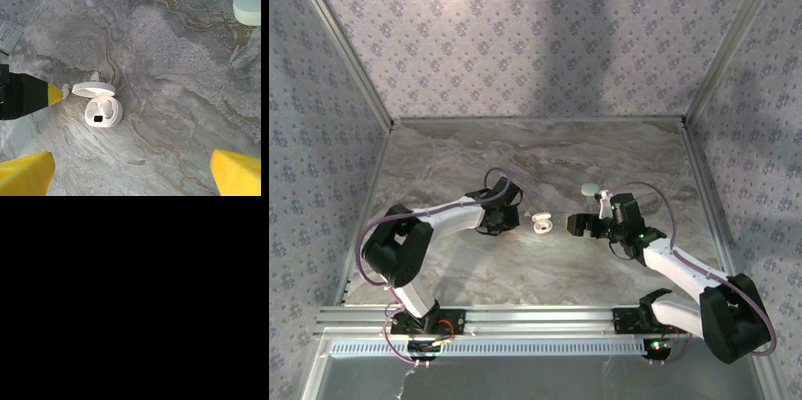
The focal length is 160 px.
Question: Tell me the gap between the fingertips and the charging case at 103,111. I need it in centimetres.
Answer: 11.2

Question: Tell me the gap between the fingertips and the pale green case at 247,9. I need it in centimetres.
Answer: 15.5

